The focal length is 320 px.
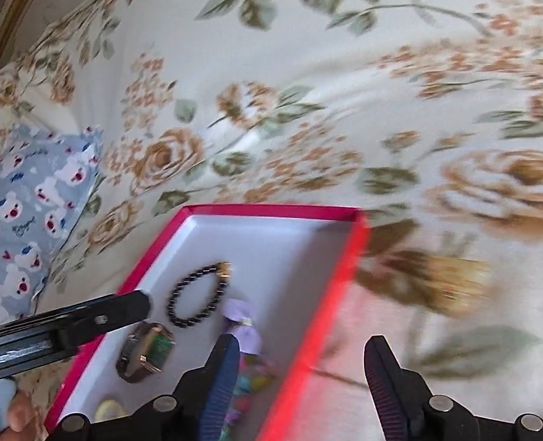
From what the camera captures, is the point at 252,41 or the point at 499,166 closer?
the point at 499,166

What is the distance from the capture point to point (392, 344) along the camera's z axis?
7.11 inches

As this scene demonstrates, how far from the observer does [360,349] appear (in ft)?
0.617

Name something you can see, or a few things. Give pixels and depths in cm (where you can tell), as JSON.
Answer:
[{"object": "blue patterned pillow", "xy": [29, 224], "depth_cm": 53.9}, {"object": "gold tassel", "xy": [455, 284], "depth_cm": 18.5}, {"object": "watch", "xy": [147, 352], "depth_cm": 23.2}, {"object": "black bead bracelet", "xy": [197, 295]}]

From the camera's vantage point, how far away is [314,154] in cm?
38.9

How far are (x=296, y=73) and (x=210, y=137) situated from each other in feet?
0.570

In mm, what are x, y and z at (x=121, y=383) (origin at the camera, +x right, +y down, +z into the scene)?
(-140, 142, 244)

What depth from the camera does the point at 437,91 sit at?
35.2 cm

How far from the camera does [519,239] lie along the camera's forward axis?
0.580 ft

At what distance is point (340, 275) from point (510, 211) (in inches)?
5.57

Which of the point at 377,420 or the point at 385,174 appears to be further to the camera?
the point at 385,174

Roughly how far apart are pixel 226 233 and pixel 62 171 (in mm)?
539

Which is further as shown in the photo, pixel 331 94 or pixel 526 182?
pixel 331 94

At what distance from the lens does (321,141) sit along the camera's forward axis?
0.399m

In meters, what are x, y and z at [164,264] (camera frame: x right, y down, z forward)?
(-0.118, 0.046, 0.340)

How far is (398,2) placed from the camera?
351mm

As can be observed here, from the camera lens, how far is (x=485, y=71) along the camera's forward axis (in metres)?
0.326

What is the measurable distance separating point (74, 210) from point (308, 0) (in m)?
0.631
